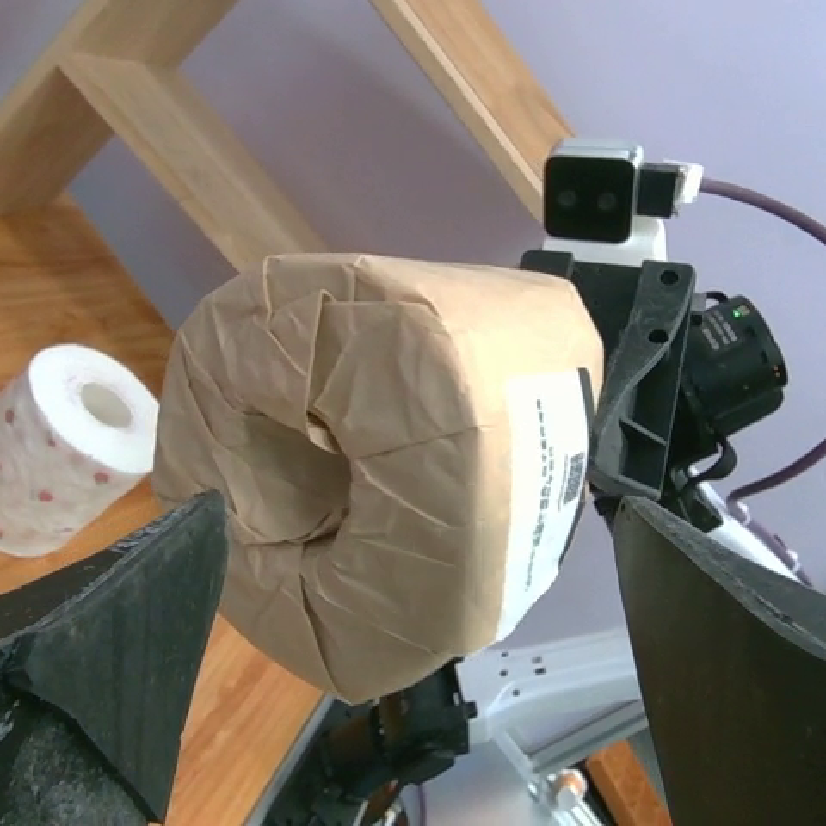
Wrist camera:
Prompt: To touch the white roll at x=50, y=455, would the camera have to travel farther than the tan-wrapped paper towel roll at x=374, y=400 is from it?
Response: Yes

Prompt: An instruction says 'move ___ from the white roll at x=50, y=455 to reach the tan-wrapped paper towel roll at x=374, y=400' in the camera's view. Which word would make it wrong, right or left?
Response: Left

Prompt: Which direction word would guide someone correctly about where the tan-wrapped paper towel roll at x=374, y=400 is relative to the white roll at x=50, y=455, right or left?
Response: Right

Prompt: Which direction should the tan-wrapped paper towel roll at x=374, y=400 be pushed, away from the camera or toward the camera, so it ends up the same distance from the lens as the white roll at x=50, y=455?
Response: Away from the camera

